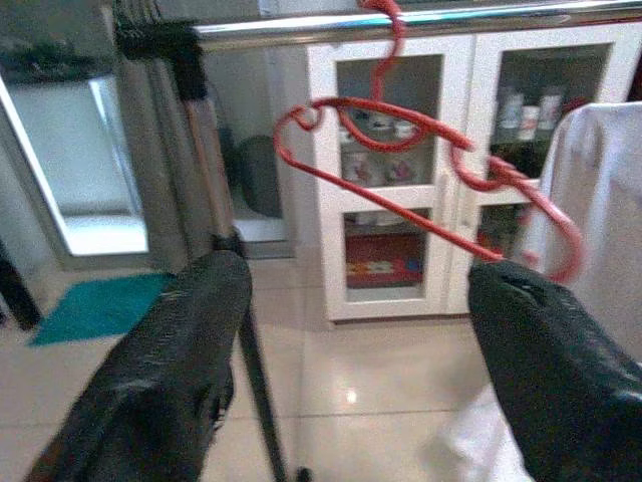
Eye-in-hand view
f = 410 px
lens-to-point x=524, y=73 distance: 89.4 centimetres.
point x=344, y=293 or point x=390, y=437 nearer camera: Point x=390, y=437.
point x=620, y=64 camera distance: 86.1 centimetres.
